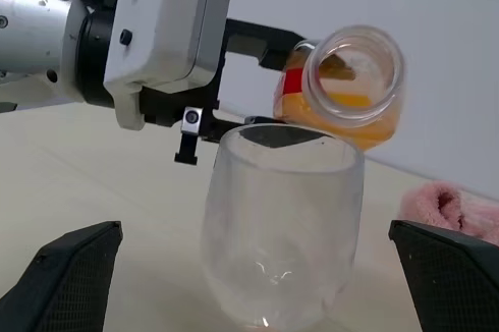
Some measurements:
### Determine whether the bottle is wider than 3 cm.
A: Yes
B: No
A

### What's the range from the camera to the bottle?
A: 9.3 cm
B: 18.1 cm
B

